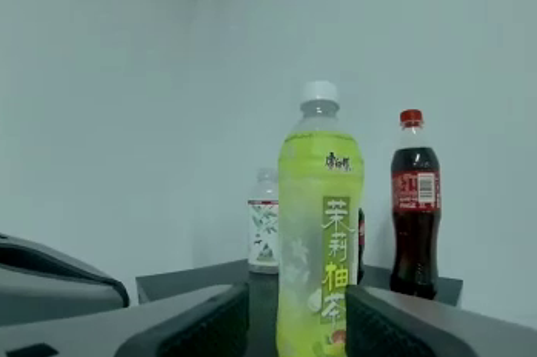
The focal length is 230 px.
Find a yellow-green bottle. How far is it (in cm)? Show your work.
Position in the image: (319, 237)
Edge pixels: (279, 231), (357, 233)
Apparent size = √((357 − 279)² + (233 − 231)²) = 78 px
True size ≈ 5.3 cm
Distance = focal length × true size ÷ apparent size = 230 × 5.3 ÷ 78 = 15.6 cm
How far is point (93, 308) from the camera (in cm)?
9.1
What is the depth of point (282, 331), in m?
0.152
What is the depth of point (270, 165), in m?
0.661
